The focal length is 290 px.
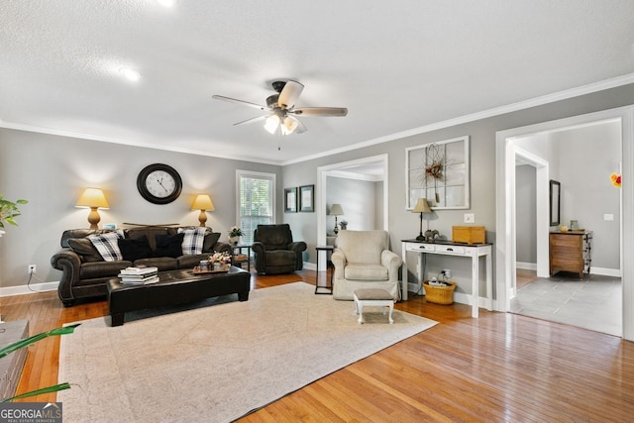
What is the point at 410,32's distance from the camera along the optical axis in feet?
7.14

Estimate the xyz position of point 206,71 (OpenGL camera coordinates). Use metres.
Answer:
(-1.04, 1.31, -2.77)

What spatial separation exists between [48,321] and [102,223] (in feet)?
6.89

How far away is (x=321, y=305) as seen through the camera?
12.6 ft

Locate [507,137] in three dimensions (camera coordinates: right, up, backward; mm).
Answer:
(2344, 913, -3615)

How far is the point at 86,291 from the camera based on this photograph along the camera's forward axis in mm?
3895

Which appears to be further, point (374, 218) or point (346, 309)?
point (374, 218)

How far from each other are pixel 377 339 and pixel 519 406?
1190 millimetres

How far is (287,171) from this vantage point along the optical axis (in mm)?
7156

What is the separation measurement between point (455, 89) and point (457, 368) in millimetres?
2698

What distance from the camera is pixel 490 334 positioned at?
298 cm

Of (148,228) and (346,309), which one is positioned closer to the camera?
(346,309)

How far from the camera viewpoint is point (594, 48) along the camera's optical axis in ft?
7.80

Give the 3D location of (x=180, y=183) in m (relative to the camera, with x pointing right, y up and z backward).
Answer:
(-2.67, 0.54, -5.76)

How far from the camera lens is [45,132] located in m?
4.55

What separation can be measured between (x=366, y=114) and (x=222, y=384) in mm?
3376

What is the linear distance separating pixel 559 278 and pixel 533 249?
3.36 feet

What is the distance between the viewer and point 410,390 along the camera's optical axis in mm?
2037

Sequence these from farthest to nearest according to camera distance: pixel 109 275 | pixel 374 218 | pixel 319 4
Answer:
pixel 374 218 → pixel 109 275 → pixel 319 4

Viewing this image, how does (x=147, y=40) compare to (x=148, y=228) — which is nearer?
(x=147, y=40)

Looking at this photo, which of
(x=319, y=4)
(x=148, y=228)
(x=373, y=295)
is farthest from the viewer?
(x=148, y=228)

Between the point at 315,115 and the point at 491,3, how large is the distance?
167cm

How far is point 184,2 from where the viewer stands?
187 cm
